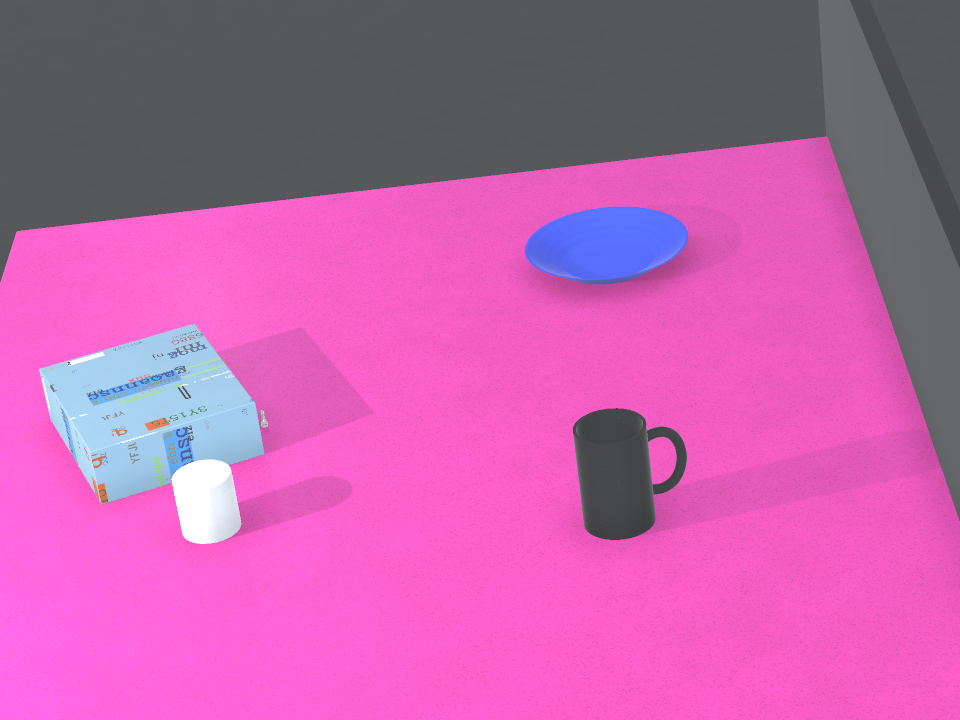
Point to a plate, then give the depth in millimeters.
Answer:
(606, 244), 2962 millimeters

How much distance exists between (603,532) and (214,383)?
0.47 metres

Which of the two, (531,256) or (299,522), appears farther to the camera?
(531,256)

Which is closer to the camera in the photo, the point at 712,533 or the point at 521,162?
the point at 712,533

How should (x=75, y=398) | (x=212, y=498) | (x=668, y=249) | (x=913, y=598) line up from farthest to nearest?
(x=668, y=249)
(x=75, y=398)
(x=212, y=498)
(x=913, y=598)

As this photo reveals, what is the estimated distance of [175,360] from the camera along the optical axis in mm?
2712

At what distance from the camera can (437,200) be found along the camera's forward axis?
3.13 metres

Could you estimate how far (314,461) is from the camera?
2618mm

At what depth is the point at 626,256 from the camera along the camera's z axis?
2.93 m

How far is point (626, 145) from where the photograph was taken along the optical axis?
17.485 feet

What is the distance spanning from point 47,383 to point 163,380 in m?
0.13

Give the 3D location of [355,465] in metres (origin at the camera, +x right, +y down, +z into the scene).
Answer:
(-0.124, 0.105, 2.602)

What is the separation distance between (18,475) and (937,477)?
0.92 meters

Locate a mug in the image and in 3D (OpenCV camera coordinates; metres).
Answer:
(620,472), at (0.128, 0.103, 2.390)

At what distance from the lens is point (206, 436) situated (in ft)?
8.55

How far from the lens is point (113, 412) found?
262.9cm

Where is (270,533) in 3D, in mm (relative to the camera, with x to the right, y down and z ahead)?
(-201, 166, 2508)

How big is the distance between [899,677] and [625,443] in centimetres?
34.7

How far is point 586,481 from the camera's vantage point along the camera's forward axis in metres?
2.41
